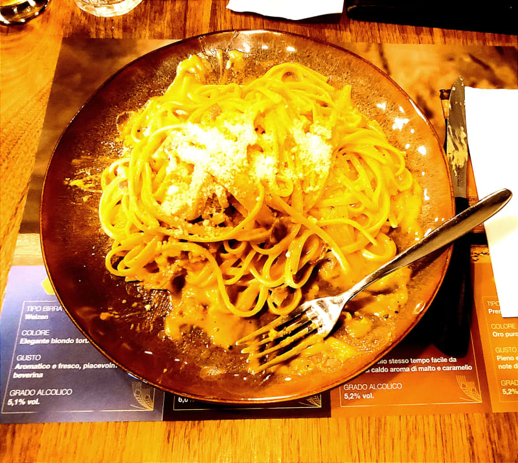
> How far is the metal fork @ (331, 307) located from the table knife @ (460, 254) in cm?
11.1 cm
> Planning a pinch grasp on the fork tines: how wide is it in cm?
2.6 cm
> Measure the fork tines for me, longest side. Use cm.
4.9 cm
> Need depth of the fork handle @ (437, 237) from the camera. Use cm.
31.8 cm
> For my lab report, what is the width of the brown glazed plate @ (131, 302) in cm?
27.0 cm
